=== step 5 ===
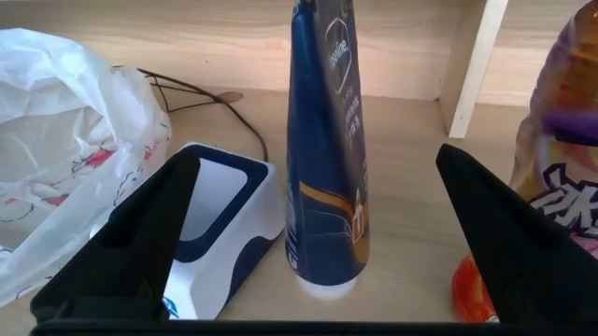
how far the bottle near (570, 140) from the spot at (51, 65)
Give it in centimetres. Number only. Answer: 46.4
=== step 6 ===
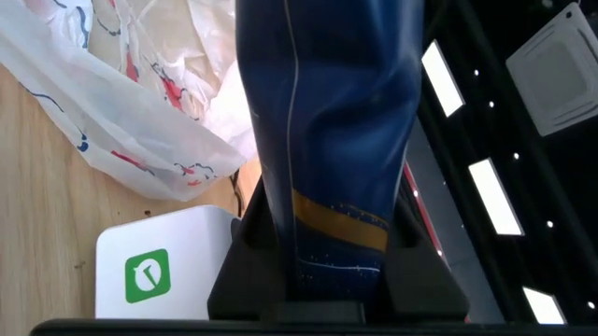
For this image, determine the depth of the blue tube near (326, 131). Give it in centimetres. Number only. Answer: 5.2
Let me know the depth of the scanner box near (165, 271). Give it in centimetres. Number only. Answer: 12.4
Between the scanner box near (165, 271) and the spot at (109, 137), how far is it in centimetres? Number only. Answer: 6.9
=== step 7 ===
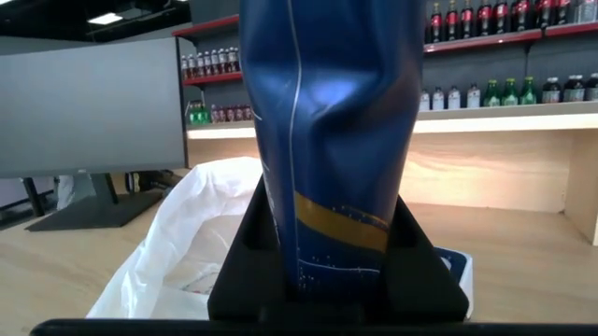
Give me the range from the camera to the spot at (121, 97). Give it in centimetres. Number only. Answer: 67.0
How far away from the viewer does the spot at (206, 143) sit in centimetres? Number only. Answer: 73.7
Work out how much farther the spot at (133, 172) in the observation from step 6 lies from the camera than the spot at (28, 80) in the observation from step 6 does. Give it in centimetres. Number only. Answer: 4.7
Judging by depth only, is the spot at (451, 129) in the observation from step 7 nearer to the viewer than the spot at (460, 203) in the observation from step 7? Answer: yep
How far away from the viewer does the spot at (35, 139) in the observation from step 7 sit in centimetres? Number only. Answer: 70.5
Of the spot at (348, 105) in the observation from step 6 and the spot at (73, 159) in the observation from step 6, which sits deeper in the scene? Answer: spot at (73, 159) in the observation from step 6
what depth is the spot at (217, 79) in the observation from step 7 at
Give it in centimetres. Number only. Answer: 219.1
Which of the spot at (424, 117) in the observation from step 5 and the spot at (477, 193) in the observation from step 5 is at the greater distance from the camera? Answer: spot at (424, 117) in the observation from step 5
